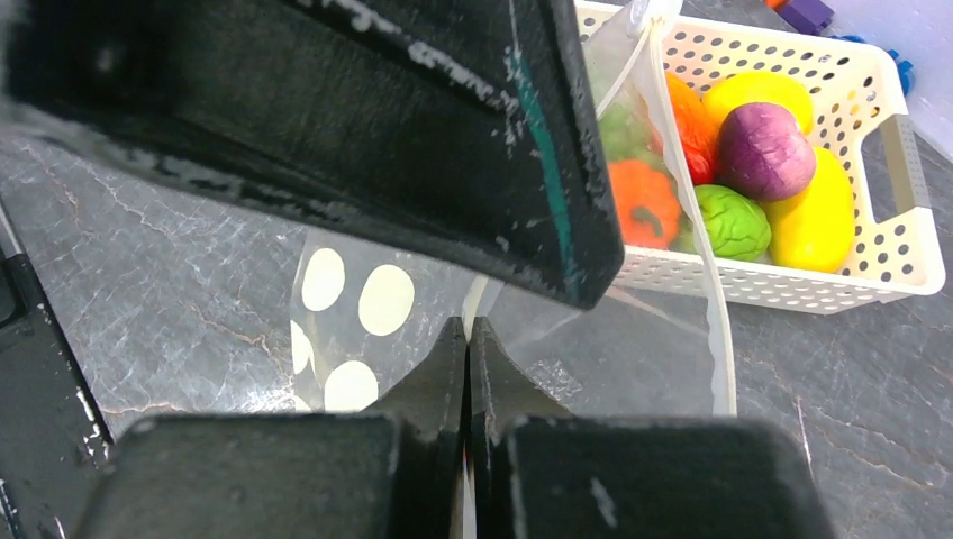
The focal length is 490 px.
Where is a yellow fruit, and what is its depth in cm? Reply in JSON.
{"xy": [755, 87], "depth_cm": 38.5}
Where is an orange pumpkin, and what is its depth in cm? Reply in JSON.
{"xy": [696, 124], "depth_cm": 38.0}
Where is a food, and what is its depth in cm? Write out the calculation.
Position in the image: (769, 163)
Edges: (767, 103), (767, 200)
Apparent size = 200 - 103 = 97 px
Physical size: about 6.5 cm
Distance from the camera = focal length * physical size / apparent size = 490 * 6.5 / 97 = 32.8 cm
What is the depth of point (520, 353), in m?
0.36
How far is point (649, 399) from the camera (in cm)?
35.2
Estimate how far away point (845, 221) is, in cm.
35.1
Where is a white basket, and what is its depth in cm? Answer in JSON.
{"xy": [891, 270], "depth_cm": 33.3}
